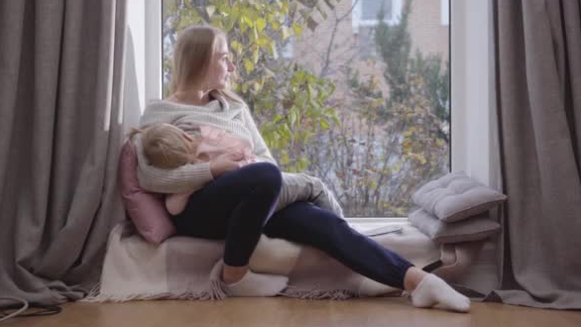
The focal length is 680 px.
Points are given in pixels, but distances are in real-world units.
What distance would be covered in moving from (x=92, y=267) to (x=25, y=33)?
0.85 m

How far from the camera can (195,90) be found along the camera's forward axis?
257 cm

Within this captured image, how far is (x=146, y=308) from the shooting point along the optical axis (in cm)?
209

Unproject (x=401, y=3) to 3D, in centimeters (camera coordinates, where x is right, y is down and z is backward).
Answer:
(47, -69, -292)

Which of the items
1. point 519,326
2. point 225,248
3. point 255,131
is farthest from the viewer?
point 255,131

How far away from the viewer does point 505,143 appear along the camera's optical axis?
7.67ft

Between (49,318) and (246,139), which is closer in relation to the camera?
(49,318)

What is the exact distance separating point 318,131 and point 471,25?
2.55 ft

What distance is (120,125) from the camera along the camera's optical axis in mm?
2426

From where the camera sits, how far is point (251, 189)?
2.17 m

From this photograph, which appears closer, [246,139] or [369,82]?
[246,139]

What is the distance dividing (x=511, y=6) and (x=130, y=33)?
4.60 feet

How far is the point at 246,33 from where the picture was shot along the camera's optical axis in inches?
117

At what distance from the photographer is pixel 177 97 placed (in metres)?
2.56

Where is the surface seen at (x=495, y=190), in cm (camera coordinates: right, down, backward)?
(71, 9, -236)

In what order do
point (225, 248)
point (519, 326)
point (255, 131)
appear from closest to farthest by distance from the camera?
1. point (519, 326)
2. point (225, 248)
3. point (255, 131)

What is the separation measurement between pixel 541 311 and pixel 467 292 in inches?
11.2

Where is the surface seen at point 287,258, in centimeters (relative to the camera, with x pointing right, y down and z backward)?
(-1, 32, -233)

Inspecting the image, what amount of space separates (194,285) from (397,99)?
123 centimetres

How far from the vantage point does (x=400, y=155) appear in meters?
2.97

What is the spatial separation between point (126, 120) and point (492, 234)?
1.42 meters

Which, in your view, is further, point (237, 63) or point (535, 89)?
point (237, 63)

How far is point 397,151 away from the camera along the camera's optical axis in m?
2.97
